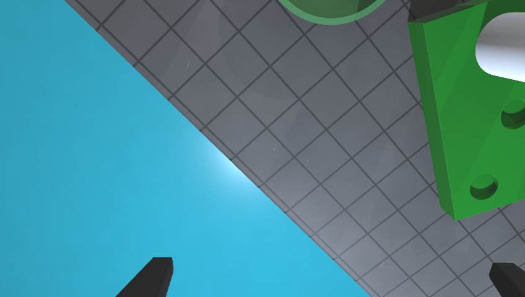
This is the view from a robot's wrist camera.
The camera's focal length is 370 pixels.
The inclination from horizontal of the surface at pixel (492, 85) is 0°.
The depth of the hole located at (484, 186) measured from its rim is 0.2 inches.
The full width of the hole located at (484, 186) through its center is 0.8 inches.
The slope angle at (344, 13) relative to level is 56°.
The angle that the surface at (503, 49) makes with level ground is 90°.
